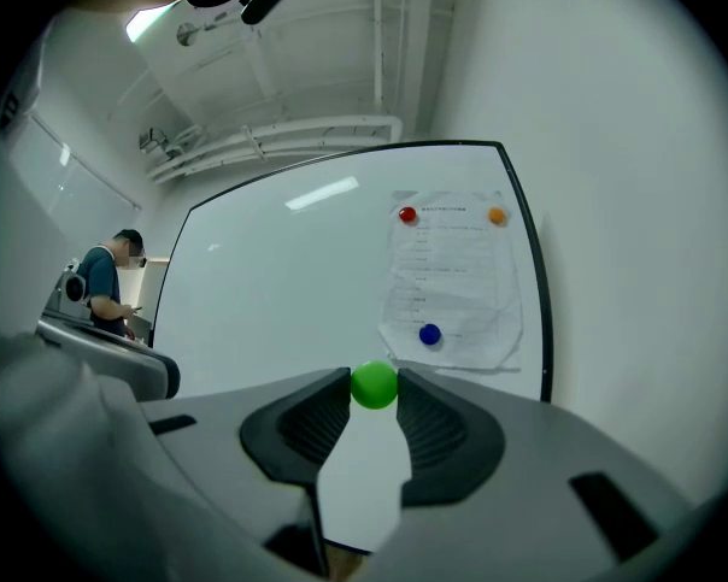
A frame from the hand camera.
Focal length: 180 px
> which one is more distant the point at 392,129 or the orange magnet @ 497,215
point at 392,129
> Looking at this photo, would you say the point at 374,139 is nearer to the camera than the paper sheet @ 453,287?
No
> how far away is the point at 262,162 from the camera in this shot
(Unit: mm) Leave out the unit.
1560
> Pick the farther one: the round green magnet @ 374,383 or the whiteboard @ 294,292.
whiteboard
> how far apart the point at 262,162 and the whiteboard @ 294,292
(Unit: mm) Leave out the unit.
2094
> What's the distance to the blue magnet @ 428,335 from the camera position in mm? Leave out the unit.
239
> Kindly provide the distance between the round green magnet @ 374,383 and the blue magnet @ 428,335. (Unit: mm) Leave out the unit.
153
> Can you tell me which is farther away, the point at 368,386 or the point at 424,213?
point at 424,213
